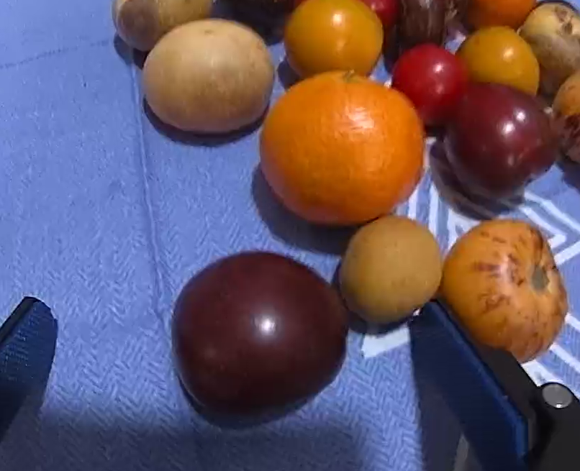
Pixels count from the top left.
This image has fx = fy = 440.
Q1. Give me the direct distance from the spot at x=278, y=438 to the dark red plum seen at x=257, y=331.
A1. Between the spot at x=278, y=438 and the dark red plum seen at x=257, y=331, the distance is 1.6 in.

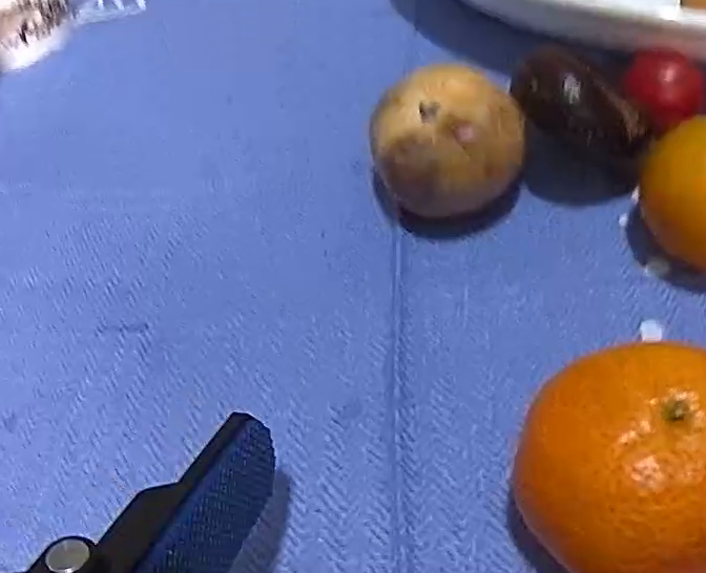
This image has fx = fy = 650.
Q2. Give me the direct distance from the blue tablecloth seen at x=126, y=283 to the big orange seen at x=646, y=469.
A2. Between the blue tablecloth seen at x=126, y=283 and the big orange seen at x=646, y=469, the distance is 6.0 in.

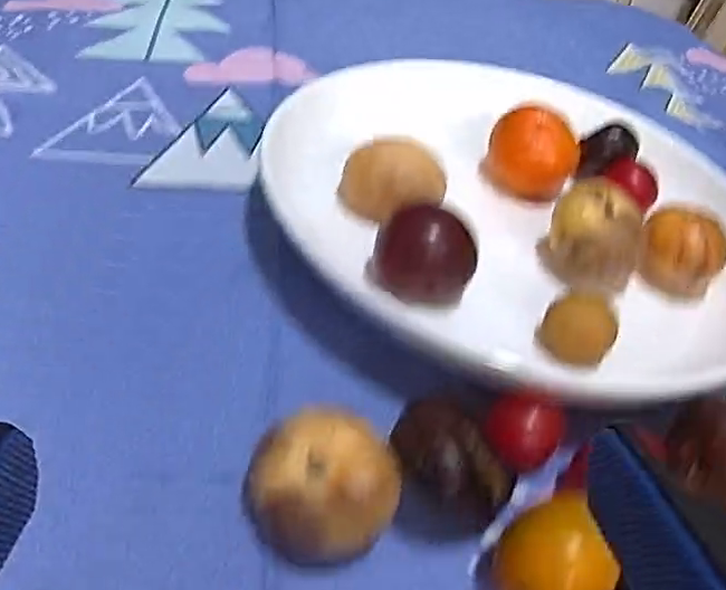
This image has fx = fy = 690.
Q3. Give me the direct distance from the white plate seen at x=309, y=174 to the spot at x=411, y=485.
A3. Between the white plate seen at x=309, y=174 and the spot at x=411, y=485, the distance is 6.6 in.

